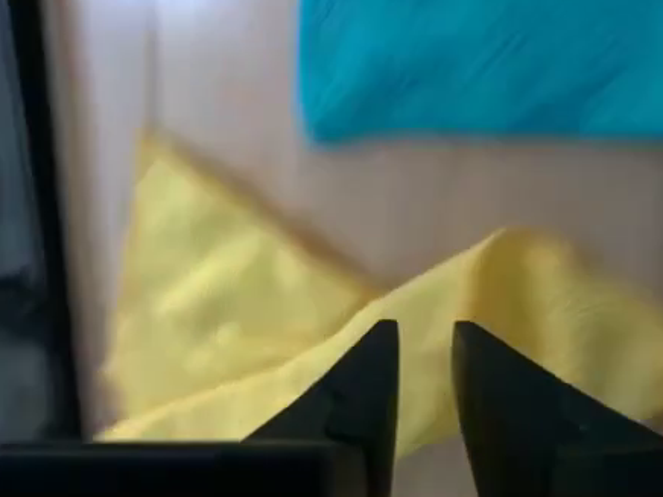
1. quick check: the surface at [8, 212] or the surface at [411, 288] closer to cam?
surface at [411, 288]
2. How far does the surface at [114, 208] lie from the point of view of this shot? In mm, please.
296
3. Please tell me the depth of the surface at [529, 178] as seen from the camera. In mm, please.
152
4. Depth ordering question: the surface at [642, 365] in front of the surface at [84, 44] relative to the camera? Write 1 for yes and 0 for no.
1
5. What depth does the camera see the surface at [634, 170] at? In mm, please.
133
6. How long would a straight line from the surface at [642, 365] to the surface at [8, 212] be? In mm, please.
358
